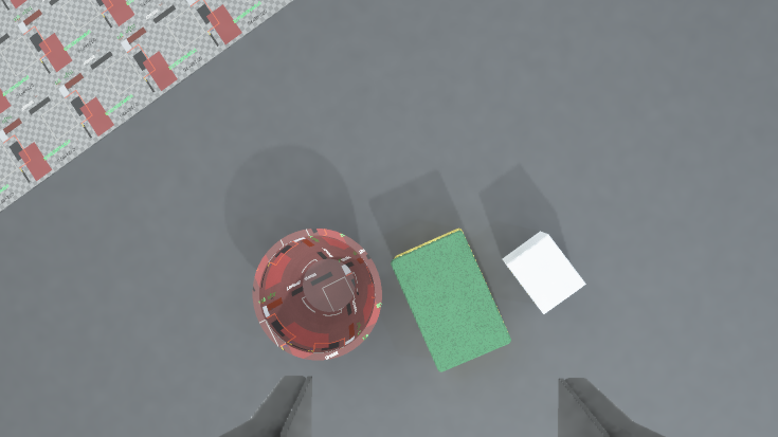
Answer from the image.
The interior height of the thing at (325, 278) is 4 cm.
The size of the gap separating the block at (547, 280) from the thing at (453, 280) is 2 cm.
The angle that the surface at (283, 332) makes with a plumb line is 18°.
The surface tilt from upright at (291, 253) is 27°.
